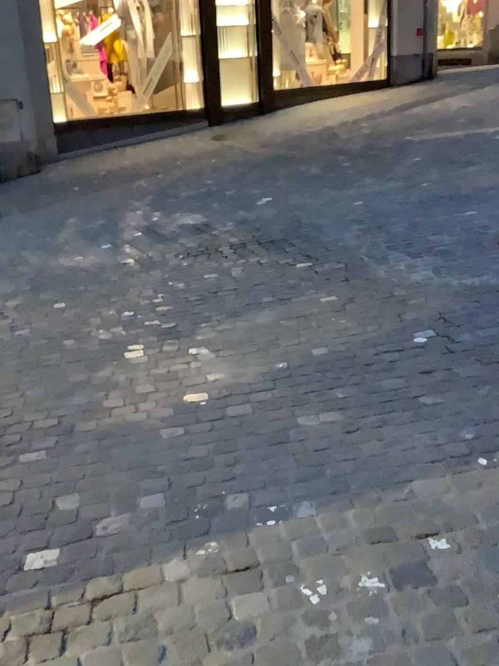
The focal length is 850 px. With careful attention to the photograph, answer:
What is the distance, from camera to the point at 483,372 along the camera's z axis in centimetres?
333

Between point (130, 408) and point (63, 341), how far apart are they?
1.13m

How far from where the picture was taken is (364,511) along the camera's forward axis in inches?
96.6

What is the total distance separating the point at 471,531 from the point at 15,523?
1368 mm

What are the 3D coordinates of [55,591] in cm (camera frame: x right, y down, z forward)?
(-52, 69, 225)

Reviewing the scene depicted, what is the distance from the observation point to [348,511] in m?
2.46

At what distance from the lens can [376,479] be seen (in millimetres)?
2627

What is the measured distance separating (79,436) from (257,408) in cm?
69

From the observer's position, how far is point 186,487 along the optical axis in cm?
273

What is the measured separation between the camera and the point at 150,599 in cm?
217

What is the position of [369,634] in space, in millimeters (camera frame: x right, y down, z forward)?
(271, 686, 1933)

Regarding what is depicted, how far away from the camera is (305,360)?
3.70m

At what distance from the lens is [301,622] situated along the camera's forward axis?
200 cm

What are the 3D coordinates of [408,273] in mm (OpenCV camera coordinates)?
(905, -338, 4832)

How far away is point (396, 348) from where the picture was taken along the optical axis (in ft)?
12.2
